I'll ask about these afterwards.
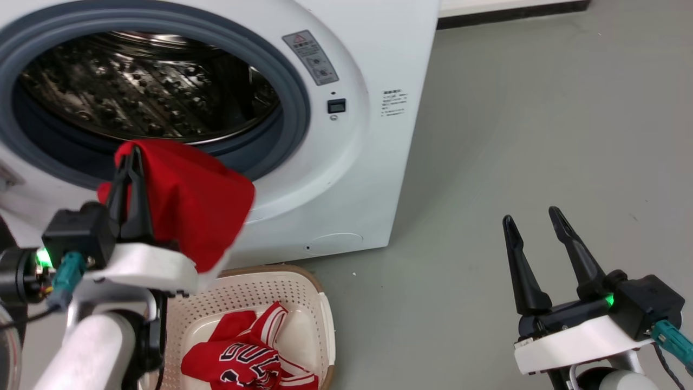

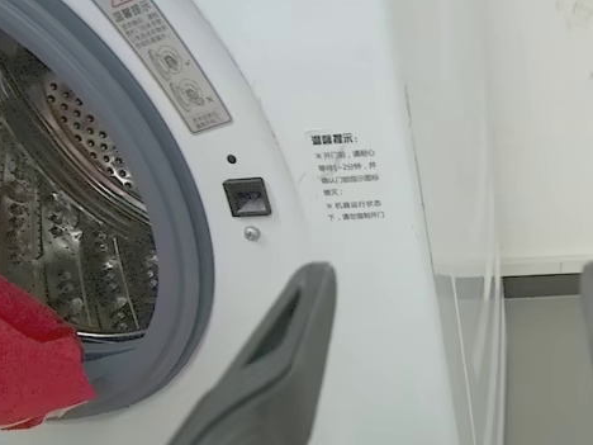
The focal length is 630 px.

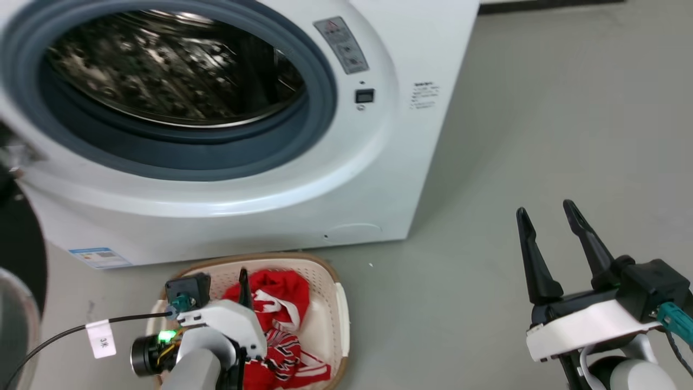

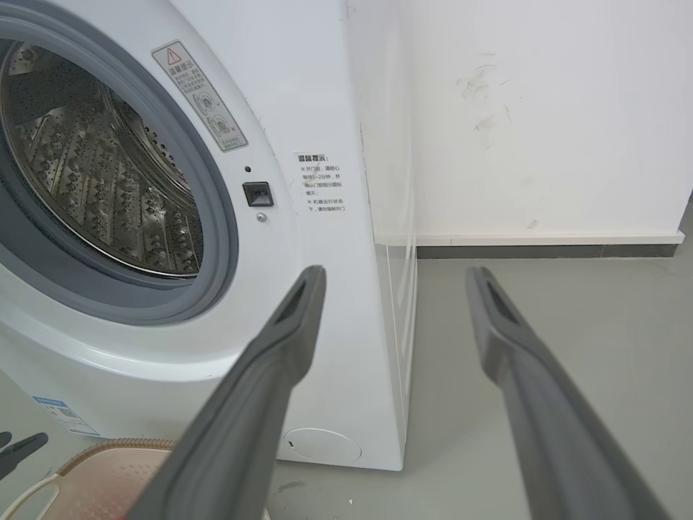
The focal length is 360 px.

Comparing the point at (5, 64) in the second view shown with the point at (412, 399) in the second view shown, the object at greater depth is the point at (5, 64) in the second view shown.
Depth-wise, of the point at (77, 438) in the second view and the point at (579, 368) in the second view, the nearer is the point at (77, 438) in the second view.
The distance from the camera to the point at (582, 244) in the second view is ninety-two centimetres.
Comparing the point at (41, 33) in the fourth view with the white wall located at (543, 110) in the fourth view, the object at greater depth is the white wall located at (543, 110) in the fourth view.
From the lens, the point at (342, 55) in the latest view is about twenty-two centimetres away.
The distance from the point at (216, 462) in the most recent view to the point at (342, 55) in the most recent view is twenty-three centimetres.
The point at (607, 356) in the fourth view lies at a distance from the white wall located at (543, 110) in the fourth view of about fifty-three centimetres.
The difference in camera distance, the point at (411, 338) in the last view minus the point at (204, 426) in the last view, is sixty-one centimetres.
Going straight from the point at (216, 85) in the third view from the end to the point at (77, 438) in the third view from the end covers thirty-two centimetres.
